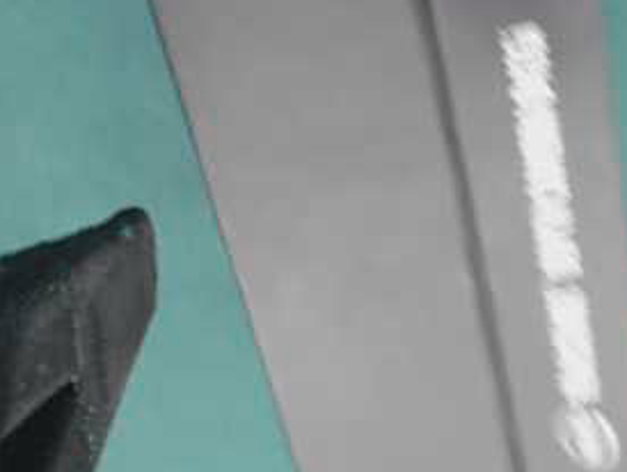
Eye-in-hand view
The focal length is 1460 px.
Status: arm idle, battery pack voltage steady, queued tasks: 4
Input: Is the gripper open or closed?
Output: It can't be told for sure, because only one finger is clearly in view.
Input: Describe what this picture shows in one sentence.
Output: A close-up view shows a smooth grey object with a dark line and a rough white strip along it, on a teal surface, with a black gripper finger at the left edge.
Input: Depth reading at the point at <355, 88>?
Output: Around 17.5 cm.
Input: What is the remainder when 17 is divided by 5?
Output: The remainder is 2.
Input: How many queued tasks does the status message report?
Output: 4 tasks
Input: distance the point at <355, 88> and the surface at <323, 443>
Output: Somewhere around 5.7 cm.
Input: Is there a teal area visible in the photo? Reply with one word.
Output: Yes
